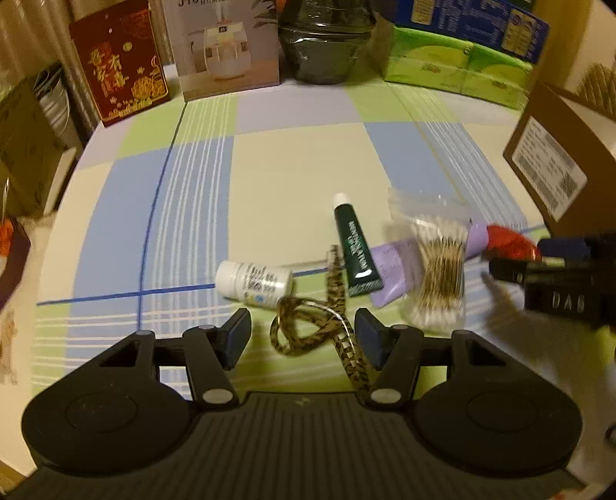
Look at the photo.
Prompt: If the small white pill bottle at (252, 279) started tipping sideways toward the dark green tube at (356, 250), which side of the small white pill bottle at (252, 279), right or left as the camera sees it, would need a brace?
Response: right

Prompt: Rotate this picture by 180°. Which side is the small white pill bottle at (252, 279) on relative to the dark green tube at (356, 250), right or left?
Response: right

